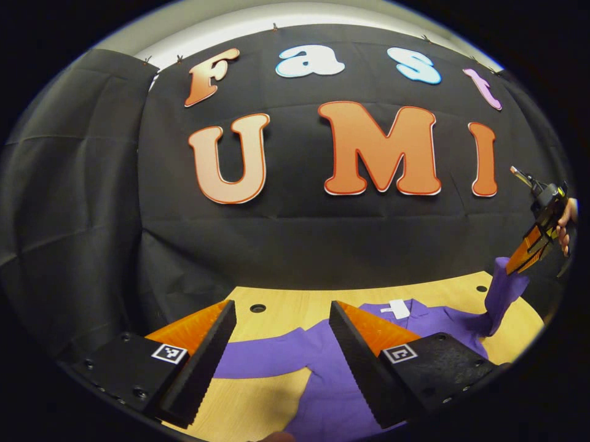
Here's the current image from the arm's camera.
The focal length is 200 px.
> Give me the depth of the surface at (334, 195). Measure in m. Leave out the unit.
0.61
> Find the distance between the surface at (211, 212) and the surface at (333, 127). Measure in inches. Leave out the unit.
22
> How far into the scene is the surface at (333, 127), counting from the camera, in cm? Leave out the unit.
54
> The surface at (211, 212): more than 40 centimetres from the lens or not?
Yes
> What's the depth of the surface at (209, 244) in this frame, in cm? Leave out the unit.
76
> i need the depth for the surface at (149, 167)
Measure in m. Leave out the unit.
0.72
